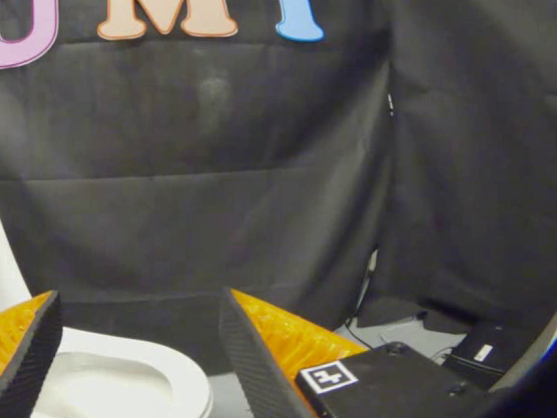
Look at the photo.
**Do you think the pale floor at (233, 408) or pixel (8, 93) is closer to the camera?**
Pixel (8, 93) is closest.

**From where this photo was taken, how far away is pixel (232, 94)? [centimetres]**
I'd say 73.6 centimetres.

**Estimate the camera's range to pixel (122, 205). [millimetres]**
694 millimetres, roughly.

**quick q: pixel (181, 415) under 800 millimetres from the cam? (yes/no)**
Yes.

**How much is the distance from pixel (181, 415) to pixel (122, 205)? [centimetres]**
Just about 55.0 centimetres.

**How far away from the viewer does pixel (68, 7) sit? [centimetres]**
The depth is 49.4 centimetres.

